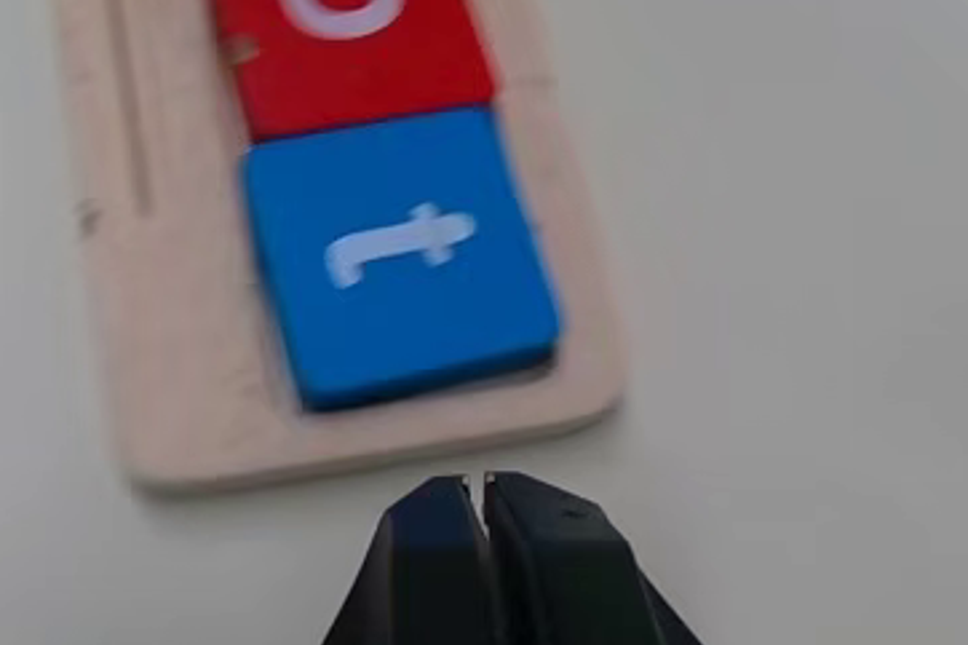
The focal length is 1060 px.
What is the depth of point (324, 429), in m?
0.125
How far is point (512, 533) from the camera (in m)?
0.081
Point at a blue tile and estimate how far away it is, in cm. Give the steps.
Pixel: (397, 250)
Edge pixels: (268, 285), (526, 224)
Size in pixels = √((526 − 268)² + (285 − 224)²) = 265 px
True size ≈ 3.3 cm
Distance = focal length × true size / size in pixels = 1060 × 3.3 / 265 = 13.2 cm
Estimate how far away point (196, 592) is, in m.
0.121
